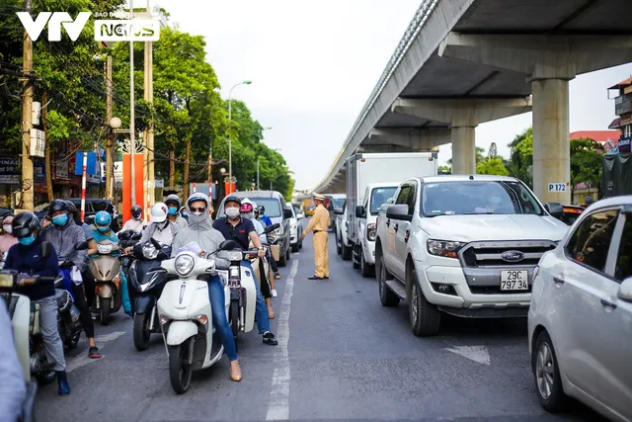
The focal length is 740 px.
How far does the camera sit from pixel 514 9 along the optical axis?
71.9 ft

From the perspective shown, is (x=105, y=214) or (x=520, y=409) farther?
(x=105, y=214)

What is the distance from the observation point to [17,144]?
1141 inches

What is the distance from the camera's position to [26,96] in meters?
20.0

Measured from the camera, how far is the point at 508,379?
22.2 feet

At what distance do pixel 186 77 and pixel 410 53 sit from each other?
2220cm

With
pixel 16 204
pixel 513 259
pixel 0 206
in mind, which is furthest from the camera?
pixel 0 206

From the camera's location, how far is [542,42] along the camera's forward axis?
25.1 meters

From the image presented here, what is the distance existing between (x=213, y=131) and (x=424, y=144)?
15.1 meters

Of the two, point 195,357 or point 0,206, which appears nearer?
point 195,357

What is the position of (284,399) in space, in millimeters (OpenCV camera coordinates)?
(-257, 1559, 6121)

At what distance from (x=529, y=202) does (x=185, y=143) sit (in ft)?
159

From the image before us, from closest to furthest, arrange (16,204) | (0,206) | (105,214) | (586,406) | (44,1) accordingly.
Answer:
1. (586,406)
2. (105,214)
3. (44,1)
4. (16,204)
5. (0,206)

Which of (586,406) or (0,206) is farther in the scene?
(0,206)

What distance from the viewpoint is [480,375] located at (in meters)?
6.97

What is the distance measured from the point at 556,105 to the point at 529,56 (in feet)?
6.47

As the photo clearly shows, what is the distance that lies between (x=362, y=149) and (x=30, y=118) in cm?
4598

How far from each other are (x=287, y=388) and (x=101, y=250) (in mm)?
4195

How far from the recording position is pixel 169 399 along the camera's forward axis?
6234 millimetres

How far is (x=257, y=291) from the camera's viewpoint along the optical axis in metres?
8.26

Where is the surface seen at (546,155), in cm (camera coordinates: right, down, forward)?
(812, -195, 2608)

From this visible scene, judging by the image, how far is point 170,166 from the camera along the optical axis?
2148 inches

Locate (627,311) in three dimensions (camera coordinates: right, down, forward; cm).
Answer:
(179, 58, 426)
